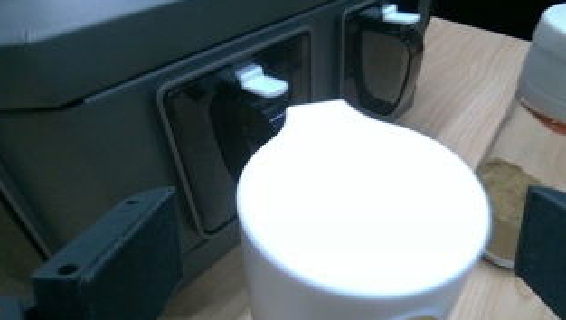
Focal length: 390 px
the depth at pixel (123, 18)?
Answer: 5.8 in
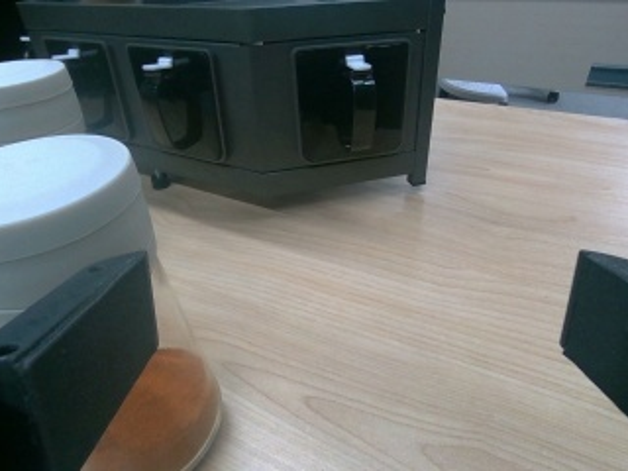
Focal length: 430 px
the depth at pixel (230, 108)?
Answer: 13.4 in
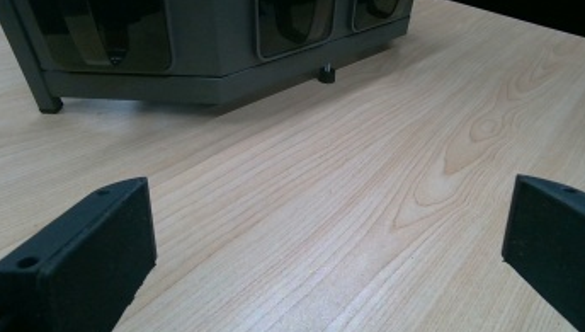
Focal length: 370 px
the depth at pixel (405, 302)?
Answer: 6.5 in
